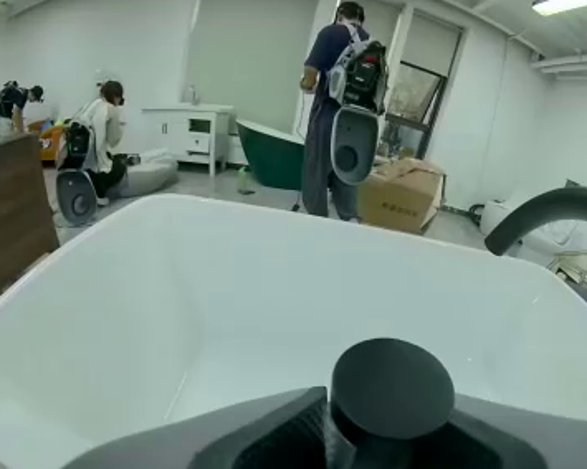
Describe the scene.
The view looks over a large white tub in a bright room with pale walls. Several people wearing backpacks are busy in the background, one standing and others lower down. Around them are a white cabinet, a cardboard box and a window.
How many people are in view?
Three people
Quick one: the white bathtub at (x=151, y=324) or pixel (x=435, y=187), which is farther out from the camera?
pixel (x=435, y=187)
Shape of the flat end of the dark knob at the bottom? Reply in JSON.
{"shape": "round"}
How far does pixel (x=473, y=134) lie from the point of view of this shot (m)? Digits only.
2.79
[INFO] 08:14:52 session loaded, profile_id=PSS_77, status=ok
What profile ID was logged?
PSS_77
